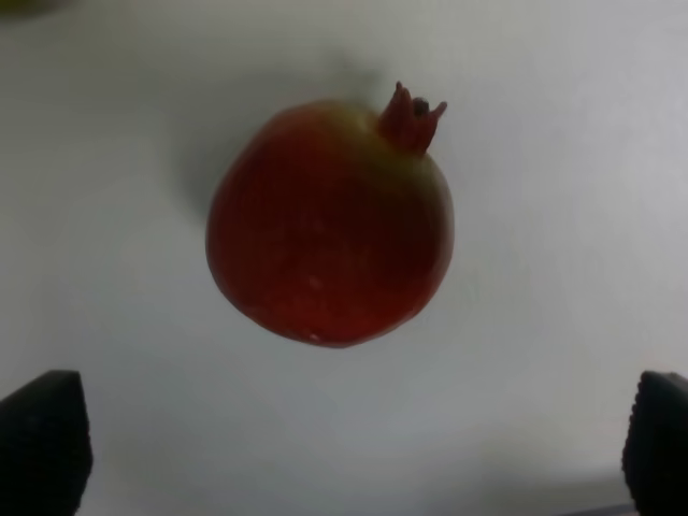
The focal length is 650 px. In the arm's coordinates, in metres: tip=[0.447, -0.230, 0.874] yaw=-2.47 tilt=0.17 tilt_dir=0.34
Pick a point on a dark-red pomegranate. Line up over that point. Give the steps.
Dark-red pomegranate: pixel (330, 241)
Going straight down, the gripper lands at: (399, 222)
Offset right in the picture: about -0.014 m
Offset up in the picture: about 0.016 m (measured parallel to the ground, though from here the point appears below the landing spot)
Picture right, in the arm's axes = (cos(yaw), sin(yaw)) = (cos(-2.47), sin(-2.47)) = (-0.783, -0.622)
Picture up, in the arm's axes = (-sin(yaw), cos(yaw)) = (0.622, -0.783)
Move = offset right * picture right + offset up * picture up = -0.014 * (-0.783, -0.622) + 0.016 * (0.622, -0.783) = (0.021, -0.004) m
Goal = tip + move = (0.447, -0.230) + (0.021, -0.004) = (0.468, -0.234) m
Distance to move = sqrt(0.021^2 + (-0.004)^2) = 0.021 m
Lined up to begin with (within 0.02 m)? 0.021 >= 0.02, so no
